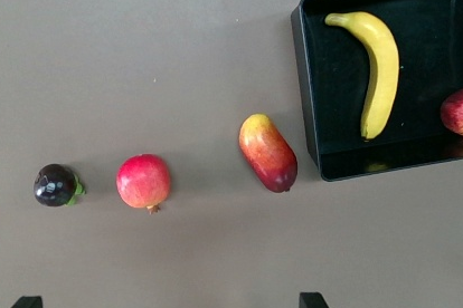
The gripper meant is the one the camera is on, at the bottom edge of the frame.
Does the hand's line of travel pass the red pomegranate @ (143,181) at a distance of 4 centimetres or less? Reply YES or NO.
NO.

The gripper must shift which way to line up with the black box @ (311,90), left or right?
Right.

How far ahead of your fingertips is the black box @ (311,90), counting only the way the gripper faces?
0.399 metres.

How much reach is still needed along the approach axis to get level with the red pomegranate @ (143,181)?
0.440 metres.

